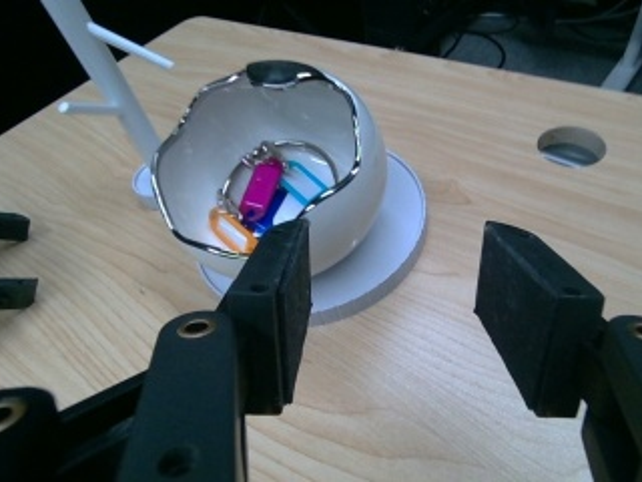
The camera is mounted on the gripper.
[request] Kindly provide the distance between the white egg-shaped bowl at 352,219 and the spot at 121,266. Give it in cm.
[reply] 20.5 cm
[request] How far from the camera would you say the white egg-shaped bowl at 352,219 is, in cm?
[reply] 22.8 cm
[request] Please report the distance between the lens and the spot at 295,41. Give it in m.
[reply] 0.522 m
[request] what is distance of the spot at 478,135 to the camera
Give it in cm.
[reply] 35.0 cm
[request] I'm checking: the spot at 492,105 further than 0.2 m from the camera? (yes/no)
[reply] Yes
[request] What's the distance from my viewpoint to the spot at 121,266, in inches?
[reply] 13.5 in
